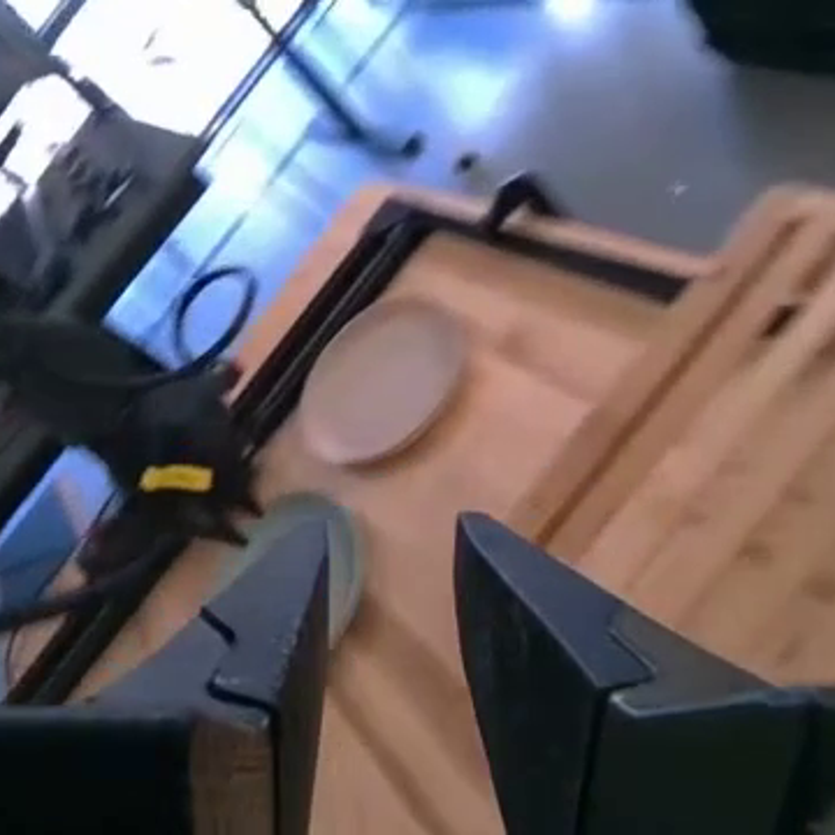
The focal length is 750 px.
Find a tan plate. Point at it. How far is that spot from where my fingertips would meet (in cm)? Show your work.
Where the fingertips would meet: at (390, 548), depth ≈ 10.9 cm
Tan plate: at (388, 369), depth ≈ 76.0 cm
Forward = object depth - fingertip depth = 76.0 - 10.9 = 65.1 cm
Right of the fingertips ≈ 6.1 cm
Down from the fingertips ≈ -6.9 cm
Total distance = sqrt(forward^2 + right^2 + down^2) = sqrt(65.1^2 + 6.1^2 + (-6.9)^2) = 65.7 cm
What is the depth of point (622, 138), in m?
1.960
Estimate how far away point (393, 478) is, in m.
0.682
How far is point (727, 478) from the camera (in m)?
0.317
